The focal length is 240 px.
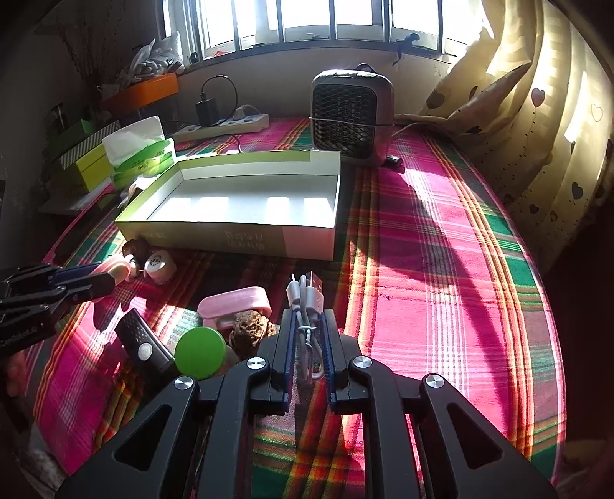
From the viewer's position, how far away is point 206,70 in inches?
20.01

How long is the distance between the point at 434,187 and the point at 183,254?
30.9 cm

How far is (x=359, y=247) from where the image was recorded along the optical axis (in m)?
0.202

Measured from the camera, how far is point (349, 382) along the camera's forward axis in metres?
0.071

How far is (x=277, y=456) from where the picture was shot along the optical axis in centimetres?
9.7

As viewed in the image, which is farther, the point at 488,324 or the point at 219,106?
the point at 219,106

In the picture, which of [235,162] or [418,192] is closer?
[418,192]

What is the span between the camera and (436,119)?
1.248 ft

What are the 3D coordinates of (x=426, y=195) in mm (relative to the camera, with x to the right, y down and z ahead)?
(148, -75, 255)

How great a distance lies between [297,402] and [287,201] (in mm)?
197

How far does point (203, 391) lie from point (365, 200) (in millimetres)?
237

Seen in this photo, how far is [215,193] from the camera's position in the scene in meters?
0.280

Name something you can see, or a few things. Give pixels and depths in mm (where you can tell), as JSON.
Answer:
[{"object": "bundled white USB cable", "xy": [307, 303]}, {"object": "pink clip", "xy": [234, 303], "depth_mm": 145}, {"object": "walnut", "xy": [251, 330], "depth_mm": 126}, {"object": "small grey fan", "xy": [351, 119], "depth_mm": 257}]

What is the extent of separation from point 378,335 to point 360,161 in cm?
23.1

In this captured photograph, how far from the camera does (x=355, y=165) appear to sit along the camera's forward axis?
0.303 metres

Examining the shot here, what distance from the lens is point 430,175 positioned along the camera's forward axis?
295 mm

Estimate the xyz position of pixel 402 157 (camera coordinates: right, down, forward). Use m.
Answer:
(0.160, -0.164, 0.338)
